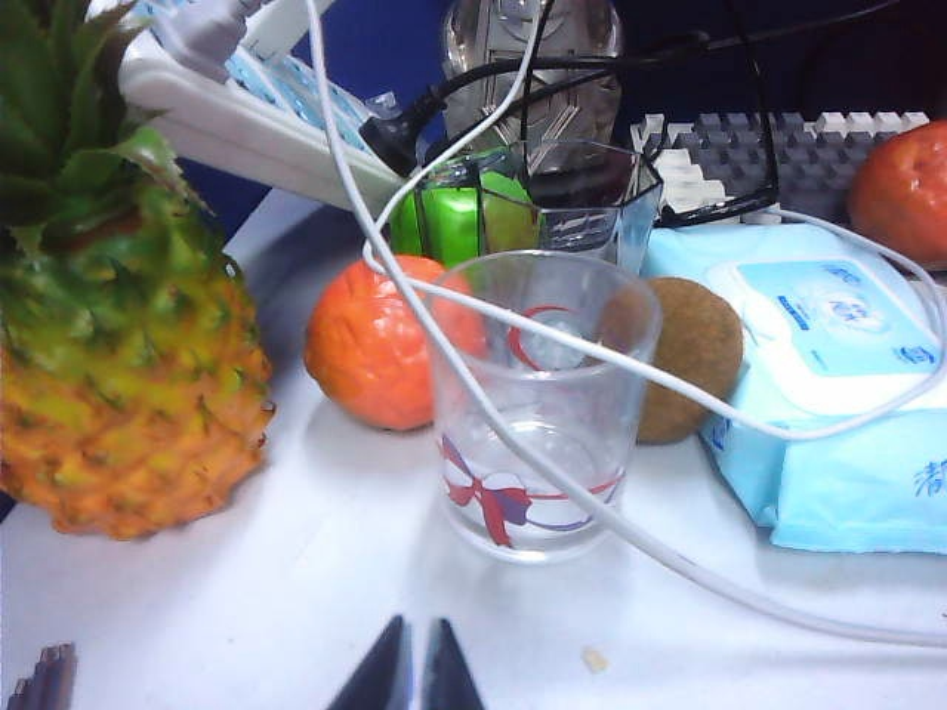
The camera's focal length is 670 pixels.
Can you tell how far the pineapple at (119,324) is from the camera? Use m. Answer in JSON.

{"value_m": 0.206}

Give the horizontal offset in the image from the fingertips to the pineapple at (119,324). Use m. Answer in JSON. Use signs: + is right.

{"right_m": -0.104}

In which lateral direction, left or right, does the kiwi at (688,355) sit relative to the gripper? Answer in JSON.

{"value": "right"}

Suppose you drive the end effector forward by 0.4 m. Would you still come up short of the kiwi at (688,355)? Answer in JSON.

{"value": false}

